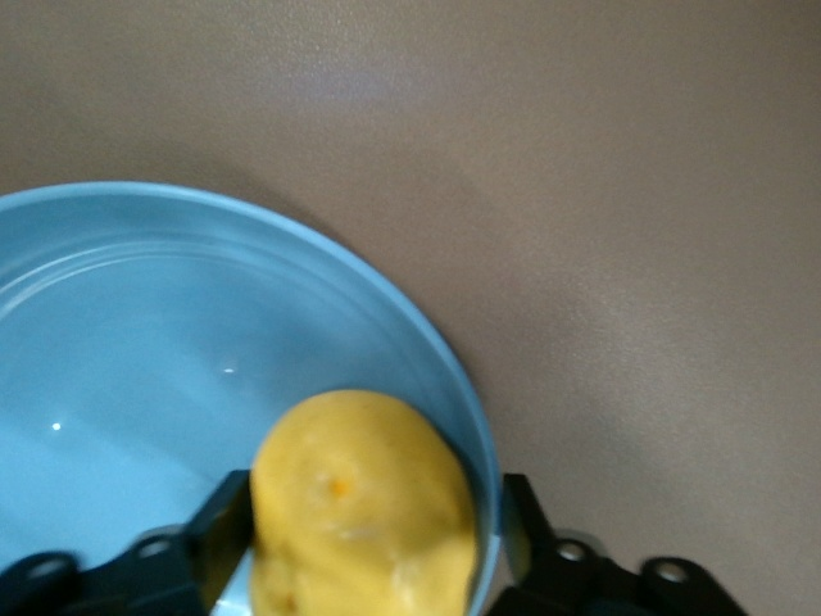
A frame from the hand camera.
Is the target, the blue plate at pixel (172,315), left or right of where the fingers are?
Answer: left
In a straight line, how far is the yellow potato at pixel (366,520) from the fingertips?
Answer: ~1.8 inches
